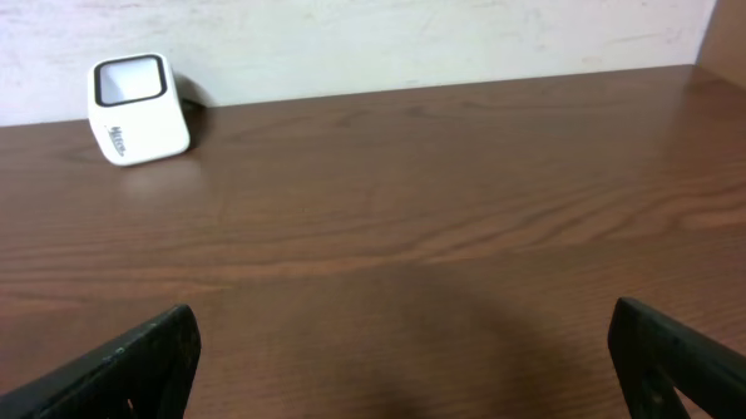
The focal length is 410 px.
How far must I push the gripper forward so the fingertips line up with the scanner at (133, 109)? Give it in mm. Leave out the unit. 346
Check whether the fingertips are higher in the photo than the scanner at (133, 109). no
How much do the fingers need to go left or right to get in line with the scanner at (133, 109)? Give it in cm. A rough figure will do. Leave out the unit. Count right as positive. -28
